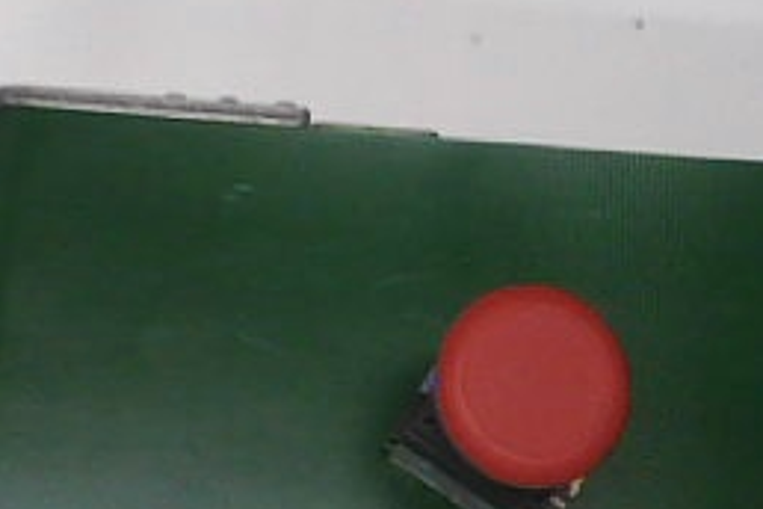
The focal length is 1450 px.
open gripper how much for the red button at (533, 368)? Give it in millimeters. 35 mm or so.
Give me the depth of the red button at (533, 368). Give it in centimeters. Depth: 27.0 cm.
